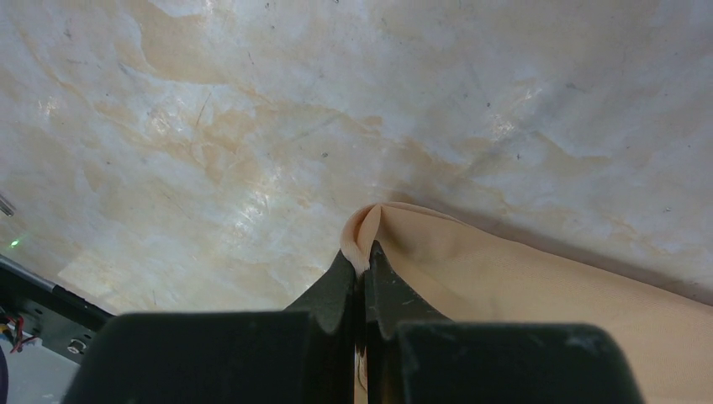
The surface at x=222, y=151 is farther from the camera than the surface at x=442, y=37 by 2in.
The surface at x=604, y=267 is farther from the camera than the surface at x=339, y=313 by 3in.
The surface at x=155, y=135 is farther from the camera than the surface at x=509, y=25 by 2in.
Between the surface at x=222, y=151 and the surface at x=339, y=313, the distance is 4in.
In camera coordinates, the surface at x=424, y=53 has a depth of 5in.
